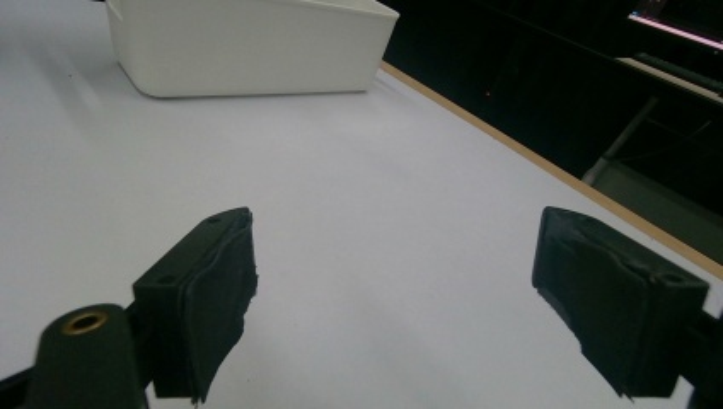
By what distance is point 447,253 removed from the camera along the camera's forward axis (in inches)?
10.35

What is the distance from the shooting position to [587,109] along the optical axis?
170.6 centimetres

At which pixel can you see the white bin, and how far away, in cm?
(248, 45), 32.2 cm

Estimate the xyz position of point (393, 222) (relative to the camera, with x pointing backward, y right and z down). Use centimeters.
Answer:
(-27.3, 2.4, 1.3)

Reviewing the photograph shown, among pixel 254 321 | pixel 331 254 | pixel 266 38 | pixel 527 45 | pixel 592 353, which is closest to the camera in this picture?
pixel 592 353

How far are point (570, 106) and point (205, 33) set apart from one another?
6.104ft

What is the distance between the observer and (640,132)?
1.465 m

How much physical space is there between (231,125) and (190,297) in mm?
275

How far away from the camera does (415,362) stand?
0.613 ft

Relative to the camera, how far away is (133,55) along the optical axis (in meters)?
0.283

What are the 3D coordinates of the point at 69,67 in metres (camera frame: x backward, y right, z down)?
(-0.310, -0.246, -0.116)

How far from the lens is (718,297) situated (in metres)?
0.321

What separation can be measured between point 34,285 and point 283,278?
11.0 cm

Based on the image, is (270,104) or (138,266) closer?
(138,266)

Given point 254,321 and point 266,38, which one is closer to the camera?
point 254,321

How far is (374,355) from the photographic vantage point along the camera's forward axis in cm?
18.4

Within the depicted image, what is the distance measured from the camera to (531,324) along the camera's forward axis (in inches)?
9.07

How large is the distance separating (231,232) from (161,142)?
223 mm
